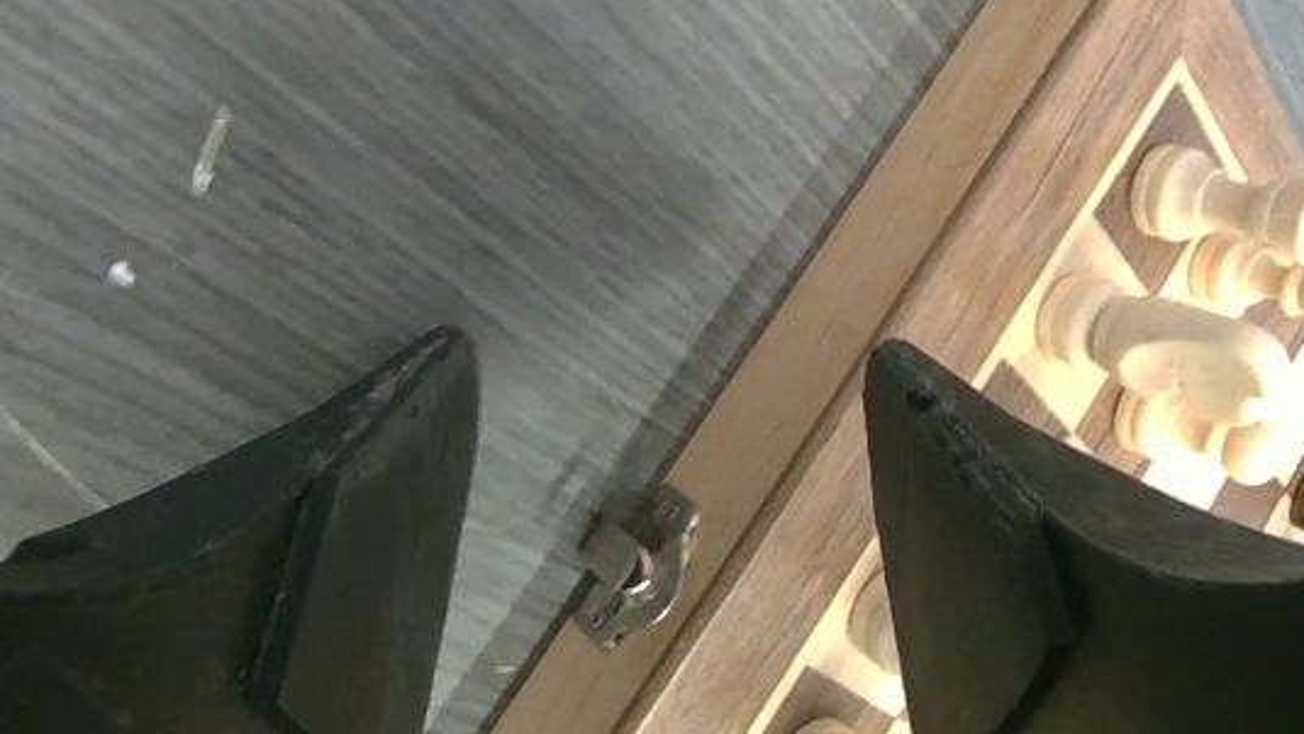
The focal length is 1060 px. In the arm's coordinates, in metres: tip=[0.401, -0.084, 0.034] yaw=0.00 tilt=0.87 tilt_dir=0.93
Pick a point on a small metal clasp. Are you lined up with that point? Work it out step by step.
Small metal clasp: pixel (634, 549)
Going straight down, the gripper lands at: (599, 329)
Gap right in the picture ≈ 0.002 m
Gap up in the picture ≈ -0.035 m
Picture right, in the arm's axes = (cos(yaw), sin(yaw)) = (cos(0.00), sin(0.00)) = (1.000, 0.000)
Picture up, in the arm's axes = (-sin(yaw), cos(yaw)) = (0.000, 1.000)
Move = gap right × picture right + gap up × picture up = 0.002 × (1.000, 0.000) + (-0.035) × (0.000, 1.000) = (0.002, -0.035) m
Goal = tip + move = (0.401, -0.084) + (0.002, -0.035) = (0.403, -0.119) m
Length of the move = √(0.002² + (-0.035)²) = 0.035 m
Lined up (within 0.02 m)? 0.035 ≥ 0.02, so no
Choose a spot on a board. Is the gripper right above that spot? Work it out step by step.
Board: pixel (1102, 67)
Going straight down, the gripper lands at: (599, 329)
Gap right in the picture ≈ 0.083 m
Gap up in the picture ≈ 0.039 m
Picture right, in the arm's axes = (cos(yaw), sin(yaw)) = (cos(0.00), sin(0.00)) = (1.000, 0.000)
Picture up, in the arm's axes = (-sin(yaw), cos(yaw)) = (0.000, 1.000)
Move = gap right × picture right + gap up × picture up = 0.083 × (1.000, 0.000) + 0.039 × (0.000, 1.000) = (0.083, 0.039) m
Goal = tip + move = (0.401, -0.084) + (0.083, 0.039) = (0.484, -0.045) m
Length of the move = √(0.083² + 0.039²) = 0.092 m
Lined up (within 0.02 m)? 0.092 ≥ 0.02, so no
